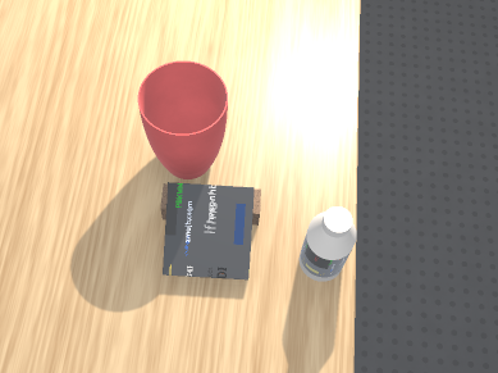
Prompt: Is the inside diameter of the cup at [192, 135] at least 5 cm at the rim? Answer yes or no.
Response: Yes

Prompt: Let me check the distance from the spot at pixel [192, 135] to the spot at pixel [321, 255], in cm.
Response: 19

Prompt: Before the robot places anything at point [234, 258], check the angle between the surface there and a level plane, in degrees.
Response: 26

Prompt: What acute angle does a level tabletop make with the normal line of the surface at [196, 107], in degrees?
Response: 9

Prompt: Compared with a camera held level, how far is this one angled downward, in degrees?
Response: 63

